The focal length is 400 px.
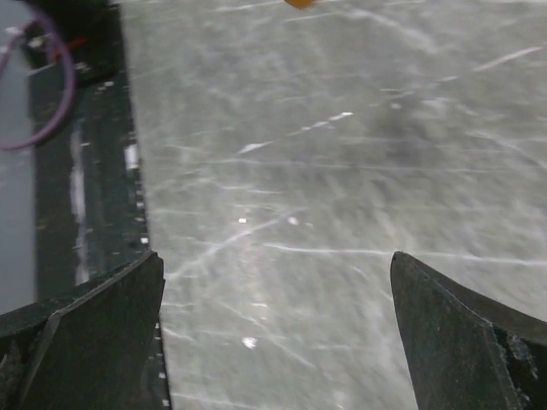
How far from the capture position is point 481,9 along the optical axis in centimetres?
37.9

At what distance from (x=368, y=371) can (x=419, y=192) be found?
0.148 m

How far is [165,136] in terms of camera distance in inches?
16.38

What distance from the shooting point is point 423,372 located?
10.8 centimetres

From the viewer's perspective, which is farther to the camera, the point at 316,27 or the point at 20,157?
the point at 20,157

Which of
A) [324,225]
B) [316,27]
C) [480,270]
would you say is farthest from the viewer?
[316,27]

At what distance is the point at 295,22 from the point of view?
0.431 meters

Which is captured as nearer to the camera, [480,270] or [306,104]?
[480,270]

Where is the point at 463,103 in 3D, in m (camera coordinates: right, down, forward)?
(0.169, -0.090, 0.348)

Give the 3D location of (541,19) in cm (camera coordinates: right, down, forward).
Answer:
(24.9, -17.2, 35.9)

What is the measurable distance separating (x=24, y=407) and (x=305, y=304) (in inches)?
10.11

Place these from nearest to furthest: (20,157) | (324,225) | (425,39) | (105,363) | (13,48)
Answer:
(105,363)
(324,225)
(425,39)
(20,157)
(13,48)

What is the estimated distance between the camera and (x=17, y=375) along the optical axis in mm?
72

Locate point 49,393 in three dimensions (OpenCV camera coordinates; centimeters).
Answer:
(-4.5, 3.8, 8.1)

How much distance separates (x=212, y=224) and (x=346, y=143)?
0.469 feet

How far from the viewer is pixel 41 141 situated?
17.76 inches

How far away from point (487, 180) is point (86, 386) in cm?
31.8

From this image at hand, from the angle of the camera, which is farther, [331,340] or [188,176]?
[188,176]

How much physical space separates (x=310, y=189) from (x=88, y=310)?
27.1 centimetres

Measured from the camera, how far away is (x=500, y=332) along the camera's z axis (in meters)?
0.073

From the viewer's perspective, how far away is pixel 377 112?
366 millimetres

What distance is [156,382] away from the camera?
0.322m

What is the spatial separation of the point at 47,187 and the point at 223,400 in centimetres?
28.6
